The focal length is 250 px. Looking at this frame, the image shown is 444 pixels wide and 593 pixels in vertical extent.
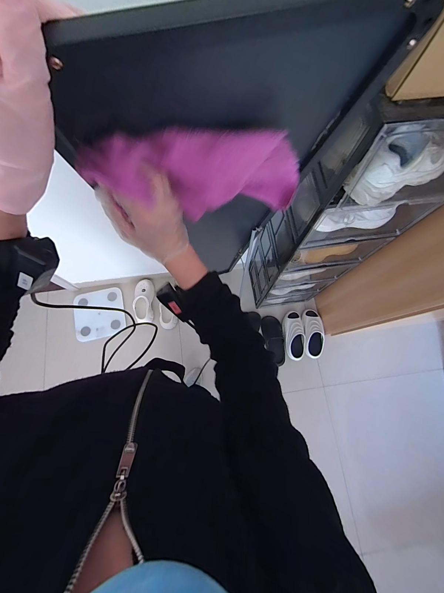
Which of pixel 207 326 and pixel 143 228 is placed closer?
pixel 143 228

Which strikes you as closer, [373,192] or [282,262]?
[373,192]

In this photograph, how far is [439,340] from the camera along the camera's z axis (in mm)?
1383

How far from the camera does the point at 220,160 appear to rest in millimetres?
275

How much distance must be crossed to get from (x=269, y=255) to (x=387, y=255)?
1.381 feet

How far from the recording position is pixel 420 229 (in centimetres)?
72.8

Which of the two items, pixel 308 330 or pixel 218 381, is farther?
pixel 308 330

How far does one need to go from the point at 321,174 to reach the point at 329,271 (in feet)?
2.075

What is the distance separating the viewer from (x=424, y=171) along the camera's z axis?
51.3 cm

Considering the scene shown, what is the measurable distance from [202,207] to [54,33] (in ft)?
0.642

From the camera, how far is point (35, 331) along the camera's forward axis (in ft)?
4.437

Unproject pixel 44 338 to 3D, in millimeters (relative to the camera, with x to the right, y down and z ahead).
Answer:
(-964, 228, 1352)

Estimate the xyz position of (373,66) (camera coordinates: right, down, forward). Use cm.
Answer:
(14.9, -22.7, 24.6)

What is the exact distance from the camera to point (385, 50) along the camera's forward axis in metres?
0.230

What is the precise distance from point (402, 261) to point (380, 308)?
197mm

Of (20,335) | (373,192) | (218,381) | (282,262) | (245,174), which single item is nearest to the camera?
(245,174)

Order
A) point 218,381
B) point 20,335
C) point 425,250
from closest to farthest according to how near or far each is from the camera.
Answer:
point 218,381 → point 425,250 → point 20,335

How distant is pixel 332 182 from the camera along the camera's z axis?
1.694 ft

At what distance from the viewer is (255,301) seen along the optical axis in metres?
1.433

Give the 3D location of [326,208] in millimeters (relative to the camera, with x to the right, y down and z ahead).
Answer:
(233, -196, 554)

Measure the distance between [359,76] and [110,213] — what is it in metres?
0.310

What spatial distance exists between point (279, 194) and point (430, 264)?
0.614 m

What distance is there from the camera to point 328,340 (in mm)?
2294
